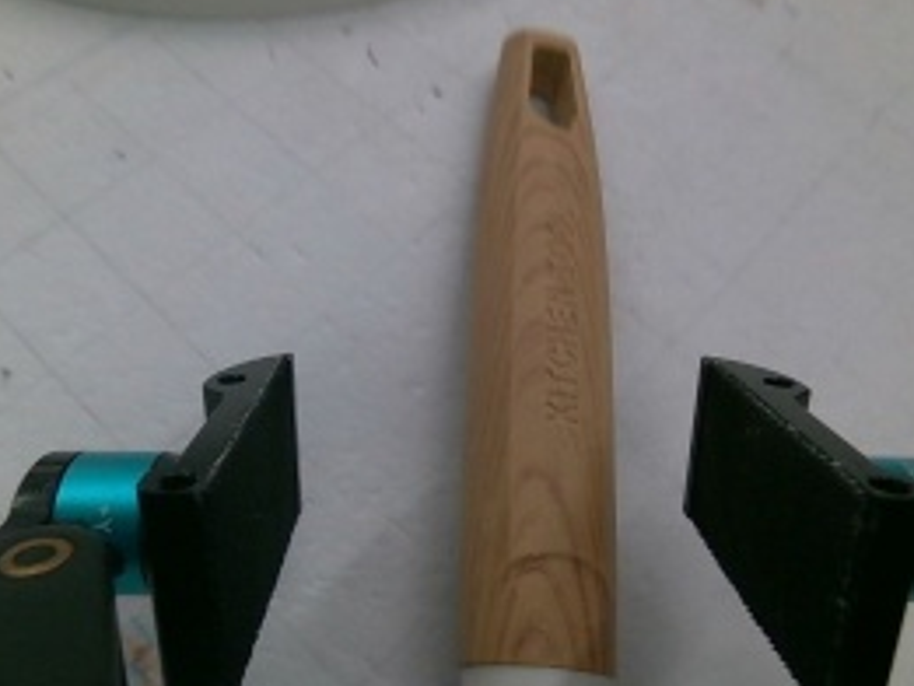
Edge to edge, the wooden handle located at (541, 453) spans 21 mm.
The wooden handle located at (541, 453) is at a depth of 105 mm.
